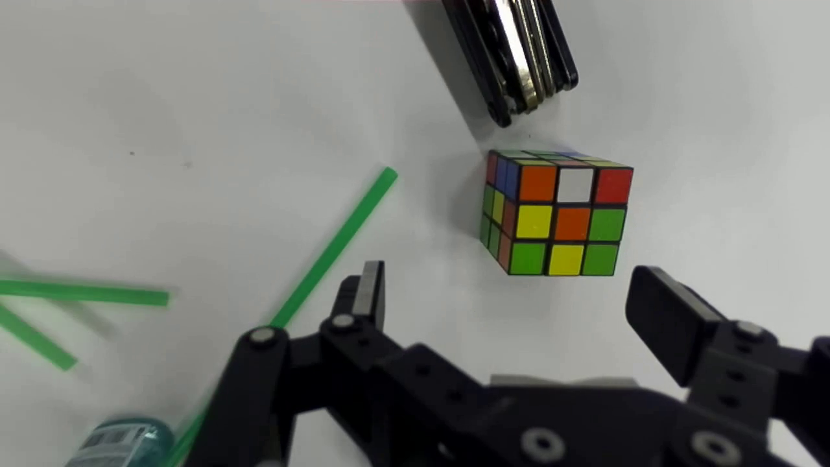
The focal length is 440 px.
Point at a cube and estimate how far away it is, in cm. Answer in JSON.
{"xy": [554, 213], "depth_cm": 19.9}
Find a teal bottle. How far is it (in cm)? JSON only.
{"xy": [128, 442], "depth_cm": 26.1}
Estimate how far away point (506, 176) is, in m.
0.213
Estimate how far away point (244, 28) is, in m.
0.217
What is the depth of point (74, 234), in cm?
24.2
